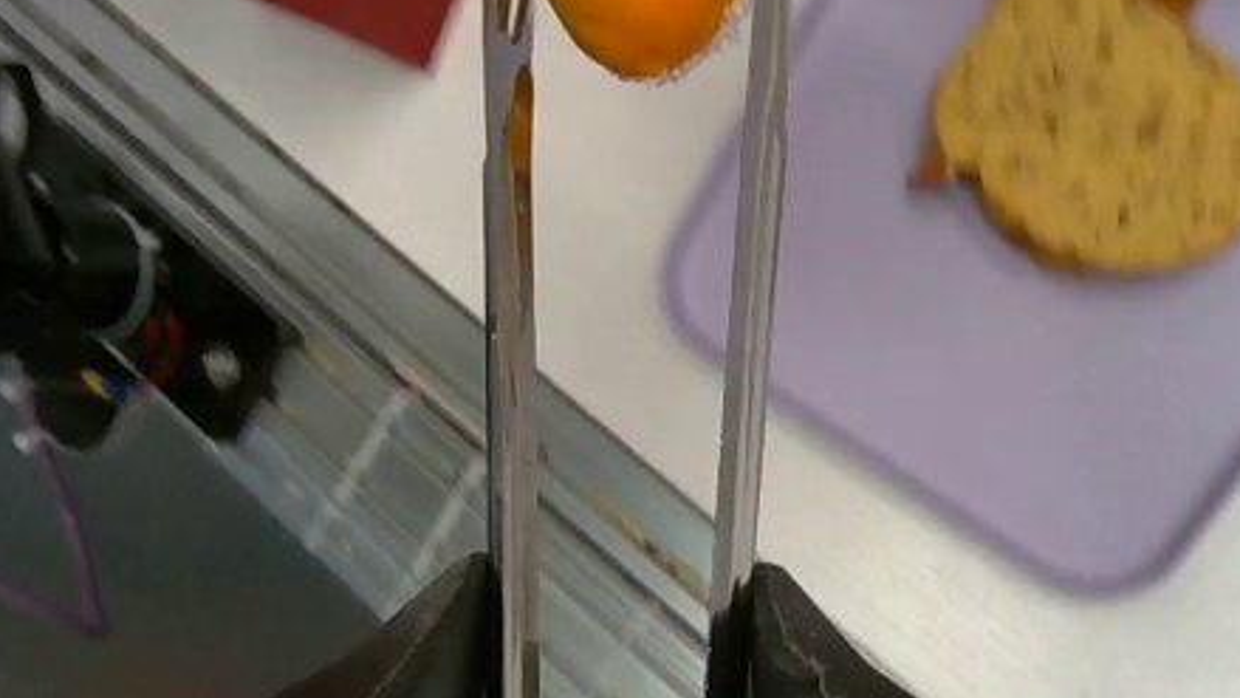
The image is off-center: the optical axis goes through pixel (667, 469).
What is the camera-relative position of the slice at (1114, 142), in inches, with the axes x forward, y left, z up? (14.1, -5.7, 4.2)
